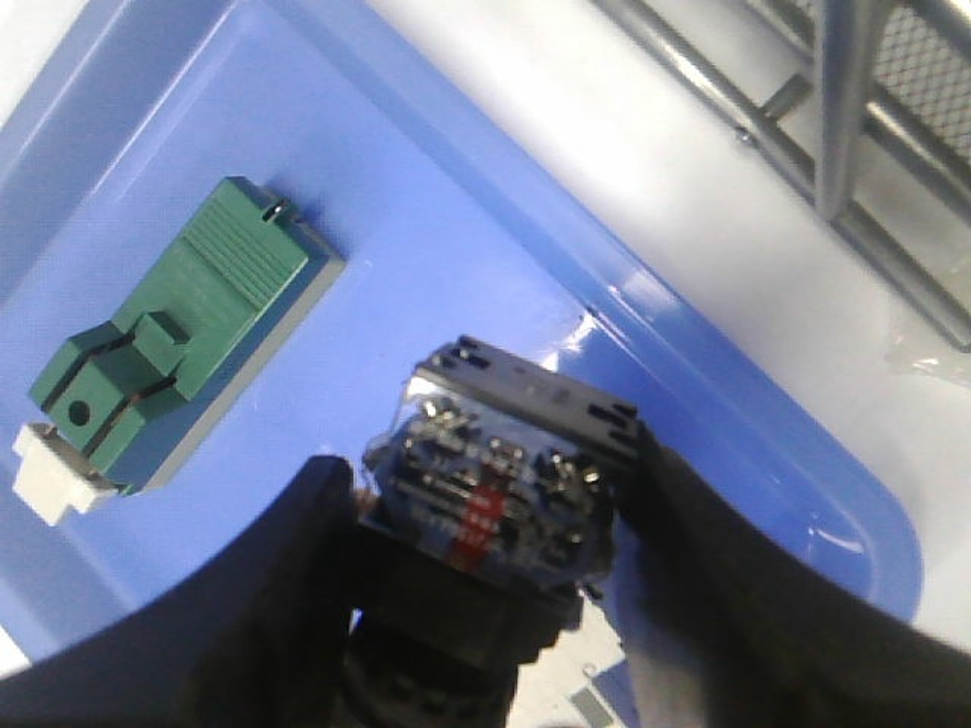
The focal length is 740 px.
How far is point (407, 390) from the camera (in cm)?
11.3
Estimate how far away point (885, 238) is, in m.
0.222
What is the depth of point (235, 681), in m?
0.072
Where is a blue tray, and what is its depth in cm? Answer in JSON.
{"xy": [455, 226], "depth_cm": 26.6}
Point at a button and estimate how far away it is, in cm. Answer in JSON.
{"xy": [492, 486], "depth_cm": 10.8}
